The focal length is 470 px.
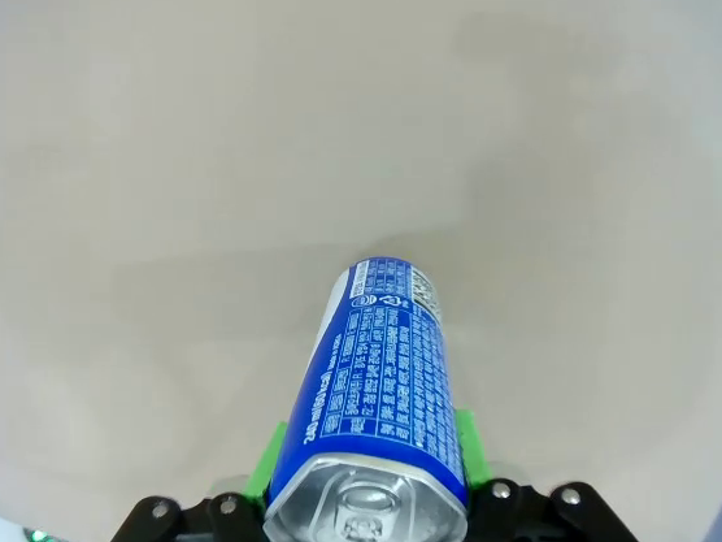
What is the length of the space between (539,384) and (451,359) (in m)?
0.055

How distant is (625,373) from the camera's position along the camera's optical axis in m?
0.245

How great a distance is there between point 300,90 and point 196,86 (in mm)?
60

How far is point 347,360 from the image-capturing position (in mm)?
129

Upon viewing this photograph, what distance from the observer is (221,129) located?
0.802 ft

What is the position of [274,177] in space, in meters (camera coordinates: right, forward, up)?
(-0.046, 0.249, 0.051)

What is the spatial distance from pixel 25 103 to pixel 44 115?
24mm

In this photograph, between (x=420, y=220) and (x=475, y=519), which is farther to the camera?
(x=420, y=220)

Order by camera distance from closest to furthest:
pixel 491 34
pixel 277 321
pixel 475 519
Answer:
1. pixel 475 519
2. pixel 491 34
3. pixel 277 321

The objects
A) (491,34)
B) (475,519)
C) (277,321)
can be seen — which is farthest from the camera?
(277,321)

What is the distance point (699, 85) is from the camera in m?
0.185

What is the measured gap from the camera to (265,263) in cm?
26.6

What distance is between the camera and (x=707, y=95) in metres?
0.185

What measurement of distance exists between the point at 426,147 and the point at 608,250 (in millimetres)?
109

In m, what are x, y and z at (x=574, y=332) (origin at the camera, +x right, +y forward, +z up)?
(0.119, 0.244, -0.032)

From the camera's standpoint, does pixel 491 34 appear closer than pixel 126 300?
Yes

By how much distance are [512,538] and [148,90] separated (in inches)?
10.72

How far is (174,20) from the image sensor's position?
222 mm

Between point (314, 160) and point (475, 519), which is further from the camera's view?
point (314, 160)

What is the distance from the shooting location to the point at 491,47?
0.204 m

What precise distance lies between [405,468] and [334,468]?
0.050 feet

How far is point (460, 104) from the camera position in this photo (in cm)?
21.8

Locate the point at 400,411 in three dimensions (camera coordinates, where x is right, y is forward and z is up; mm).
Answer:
(10, 109, -33)
